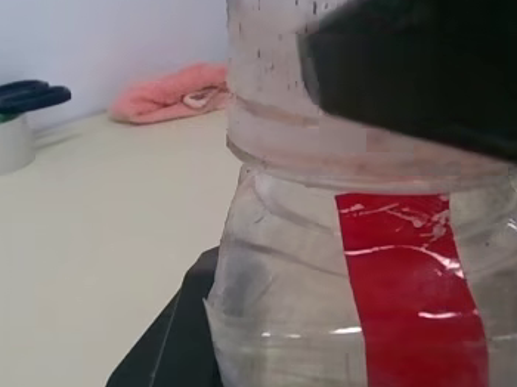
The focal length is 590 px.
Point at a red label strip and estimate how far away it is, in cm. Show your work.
Pixel: (423, 328)
Endpoints: (367, 379), (486, 365)
Size in pixels = √((486 - 367)² + (379 - 365)²) = 120 px
Physical size ≈ 1.2 cm
Depth = focal length × physical size / size in pixels = 590 × 1.2 / 120 = 5.9 cm
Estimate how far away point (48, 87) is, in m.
0.599
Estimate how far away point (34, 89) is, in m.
0.583
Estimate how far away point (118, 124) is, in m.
0.668
